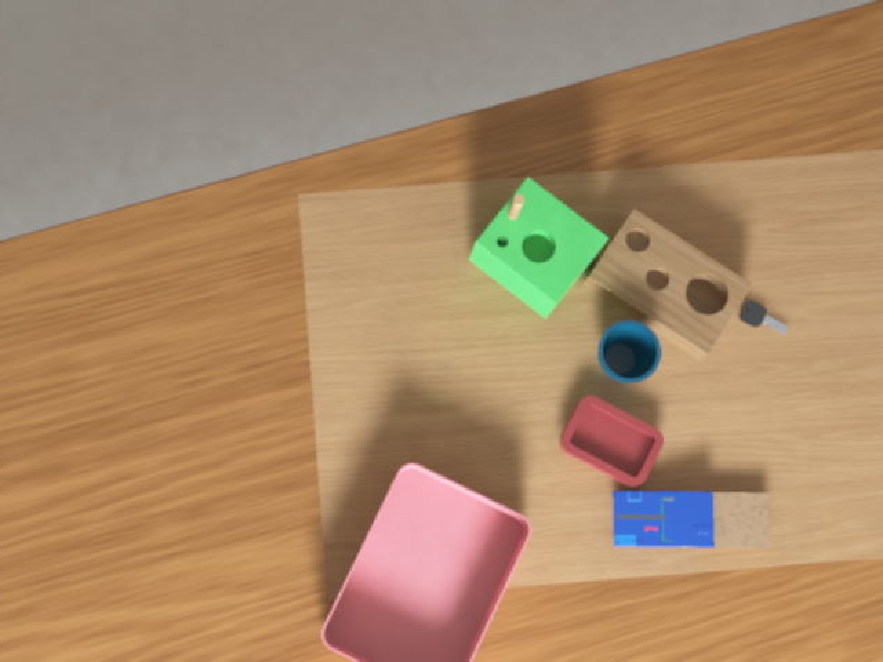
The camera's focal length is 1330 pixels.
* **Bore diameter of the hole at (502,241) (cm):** 1.0
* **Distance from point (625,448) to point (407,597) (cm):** 21.9
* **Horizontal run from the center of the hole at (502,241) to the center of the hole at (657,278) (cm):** 13.5
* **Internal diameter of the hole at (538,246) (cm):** 2.8
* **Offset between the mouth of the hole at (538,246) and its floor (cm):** 1.5
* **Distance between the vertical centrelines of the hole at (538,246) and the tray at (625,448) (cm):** 16.6
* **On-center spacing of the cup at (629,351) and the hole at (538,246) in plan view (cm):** 11.2
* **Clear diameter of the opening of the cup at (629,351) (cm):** 4.4
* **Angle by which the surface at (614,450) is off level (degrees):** 0
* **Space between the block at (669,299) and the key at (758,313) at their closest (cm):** 0.7
